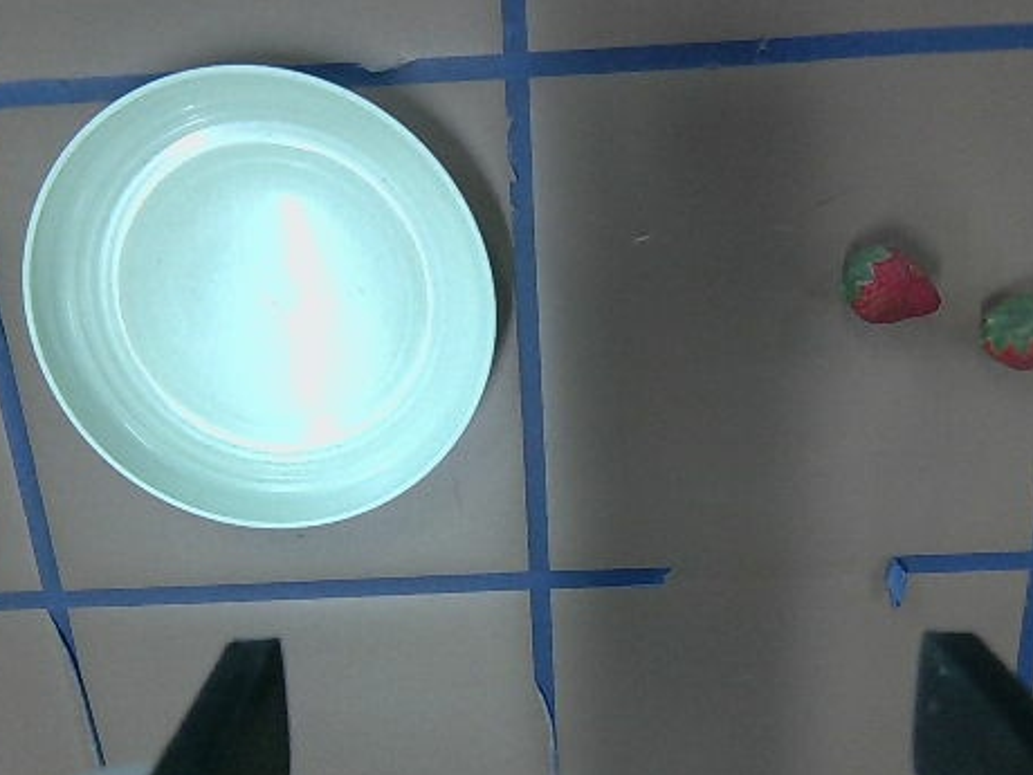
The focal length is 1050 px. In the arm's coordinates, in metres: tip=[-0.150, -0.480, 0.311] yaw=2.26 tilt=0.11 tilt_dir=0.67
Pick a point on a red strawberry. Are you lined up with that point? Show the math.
Red strawberry: pixel (888, 286)
Spot straight below the gripper: (566, 271)
Error right in the picture ≈ 0.131 m
Error up in the picture ≈ -0.003 m
Picture right, in the arm's axes = (cos(yaw), sin(yaw)) = (cos(2.26), sin(2.26)) = (-0.636, 0.772)
Picture up, in the arm's axes = (-sin(yaw), cos(yaw)) = (-0.772, -0.636)
Move = error right × picture right + error up × picture up = 0.131 × (-0.636, 0.772) + (-0.003) × (-0.772, -0.636) = (-0.081, 0.103) m
New position = tip + move = (-0.150, -0.480) + (-0.081, 0.103) = (-0.231, -0.377) m
Distance to move = √((-0.081)² + 0.103²) = 0.131 m
Lined up (within 0.02 m)? 0.131 ≥ 0.02, so no
